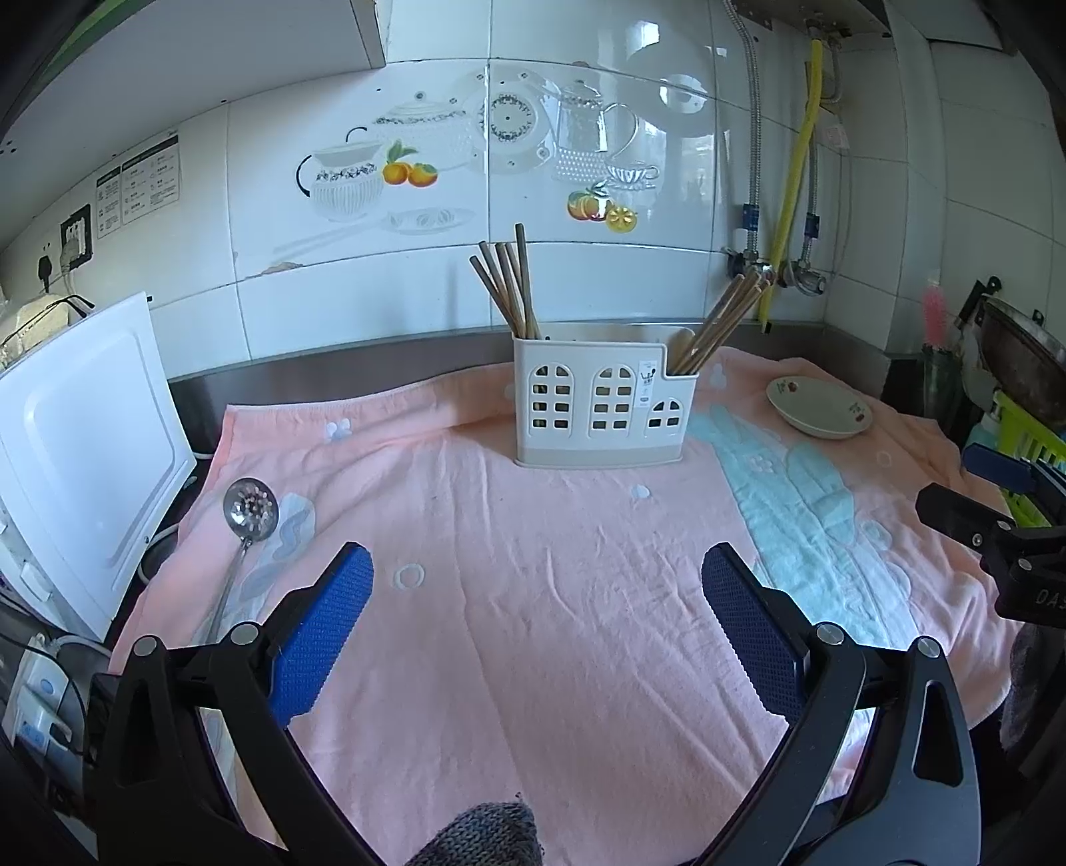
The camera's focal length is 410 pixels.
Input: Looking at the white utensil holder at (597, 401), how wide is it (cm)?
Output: 18.9 cm
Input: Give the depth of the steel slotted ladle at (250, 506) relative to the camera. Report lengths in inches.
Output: 12.8 in
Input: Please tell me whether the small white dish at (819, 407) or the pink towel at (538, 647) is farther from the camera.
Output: the small white dish
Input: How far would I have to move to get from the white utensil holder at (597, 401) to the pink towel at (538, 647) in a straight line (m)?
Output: 0.242 m
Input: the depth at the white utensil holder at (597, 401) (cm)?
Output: 40.7 cm
